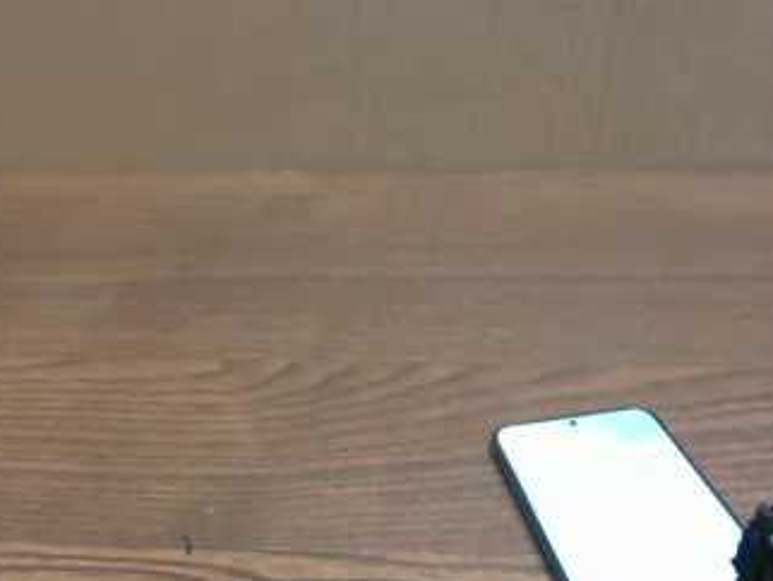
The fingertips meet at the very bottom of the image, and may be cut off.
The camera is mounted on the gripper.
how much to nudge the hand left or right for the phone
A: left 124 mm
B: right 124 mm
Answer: B
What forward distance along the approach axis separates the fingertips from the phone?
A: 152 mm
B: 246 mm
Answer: A
